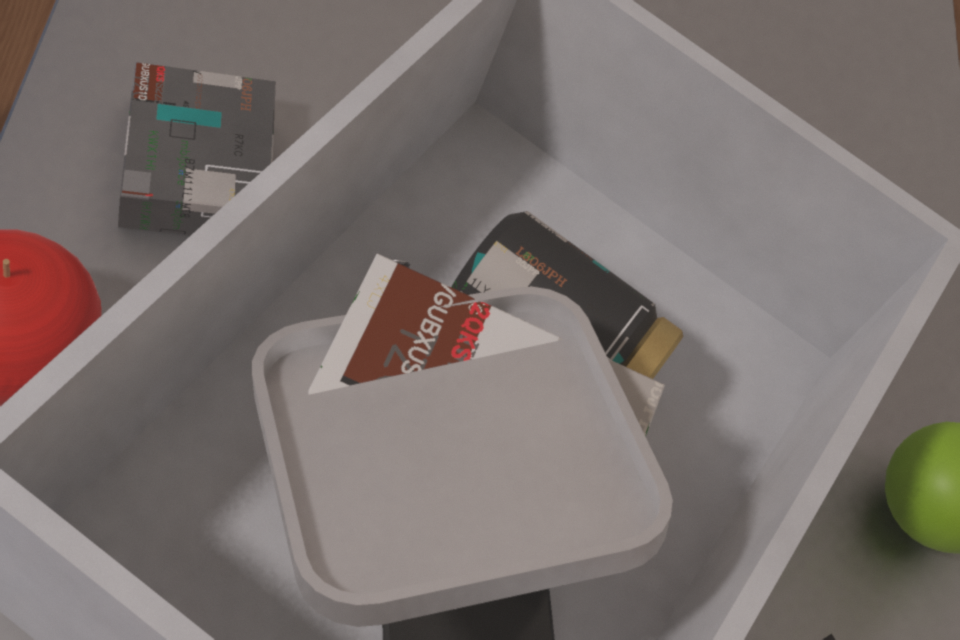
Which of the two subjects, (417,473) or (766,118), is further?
(766,118)

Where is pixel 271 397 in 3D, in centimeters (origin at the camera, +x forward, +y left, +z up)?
(53.2, 8.2, -3.1)

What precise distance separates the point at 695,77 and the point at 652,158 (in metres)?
0.063

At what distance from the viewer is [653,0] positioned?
0.840 metres

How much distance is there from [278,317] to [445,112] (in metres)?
0.146

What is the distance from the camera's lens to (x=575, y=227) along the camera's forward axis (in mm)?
728

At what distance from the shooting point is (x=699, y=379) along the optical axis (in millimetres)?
699

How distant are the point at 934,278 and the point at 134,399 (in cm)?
36.0

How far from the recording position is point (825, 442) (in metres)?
0.562

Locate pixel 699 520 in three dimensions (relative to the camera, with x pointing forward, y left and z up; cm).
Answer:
(65.6, -10.7, -9.8)

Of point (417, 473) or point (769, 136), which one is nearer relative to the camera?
point (417, 473)

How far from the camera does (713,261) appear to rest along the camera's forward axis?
73.1cm

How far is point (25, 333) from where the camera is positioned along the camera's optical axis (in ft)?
1.792

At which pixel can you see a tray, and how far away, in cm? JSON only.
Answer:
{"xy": [458, 470], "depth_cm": 51.1}

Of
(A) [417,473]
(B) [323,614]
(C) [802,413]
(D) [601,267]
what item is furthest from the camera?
(C) [802,413]

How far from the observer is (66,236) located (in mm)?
647

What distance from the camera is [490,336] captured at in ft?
1.829

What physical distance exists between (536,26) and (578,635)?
305mm
